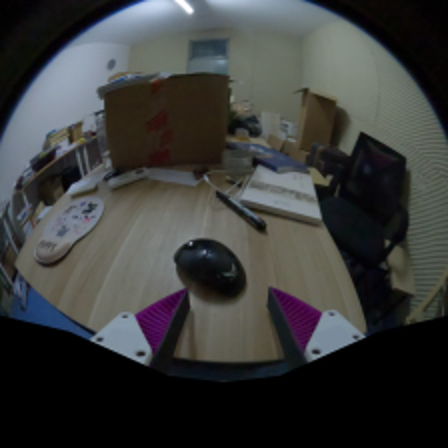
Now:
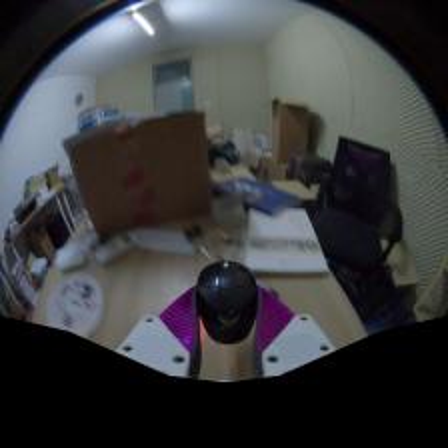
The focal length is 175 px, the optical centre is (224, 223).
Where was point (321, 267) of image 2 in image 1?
[314, 215]
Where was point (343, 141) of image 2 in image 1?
[363, 136]
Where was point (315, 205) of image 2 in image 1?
[326, 190]
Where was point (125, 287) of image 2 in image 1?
[126, 204]
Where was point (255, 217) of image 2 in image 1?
[260, 169]
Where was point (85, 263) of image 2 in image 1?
[95, 188]
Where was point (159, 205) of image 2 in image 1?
[175, 147]
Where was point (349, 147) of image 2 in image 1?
[367, 142]
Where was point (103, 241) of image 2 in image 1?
[117, 173]
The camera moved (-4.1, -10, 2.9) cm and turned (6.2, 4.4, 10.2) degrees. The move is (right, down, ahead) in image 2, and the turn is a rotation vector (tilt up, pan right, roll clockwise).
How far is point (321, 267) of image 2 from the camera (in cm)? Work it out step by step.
In image 1: (314, 215)
Lens distortion: too large to triangulate
Estimated depth ≈ 31.0 cm
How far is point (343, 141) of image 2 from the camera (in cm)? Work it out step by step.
In image 1: (363, 136)
Lens distortion: too large to triangulate
Estimated depth ≈ 92.1 cm
